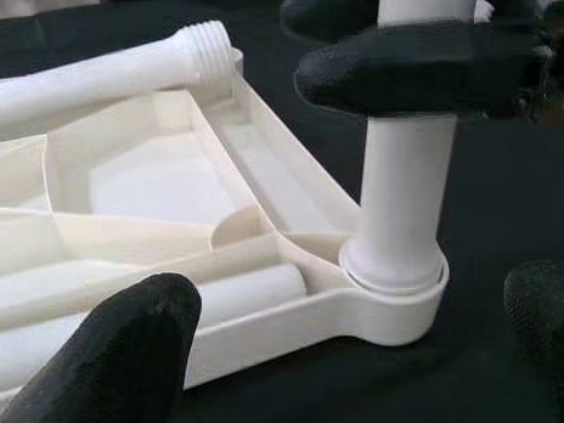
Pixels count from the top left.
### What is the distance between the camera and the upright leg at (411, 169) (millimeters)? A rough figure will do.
Roughly 187 mm

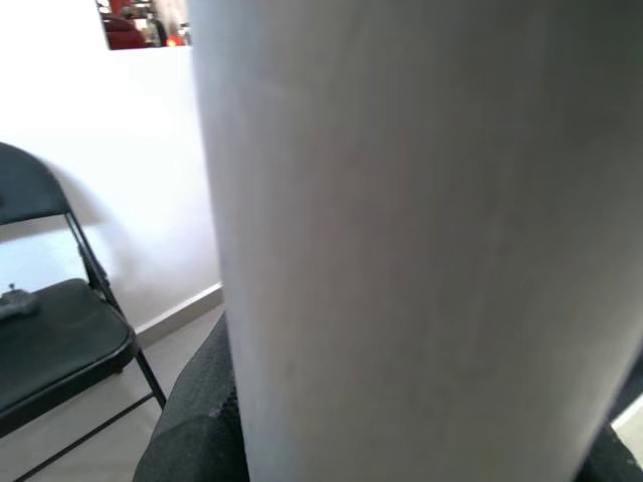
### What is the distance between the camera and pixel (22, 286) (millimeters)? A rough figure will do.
Roughly 859 mm

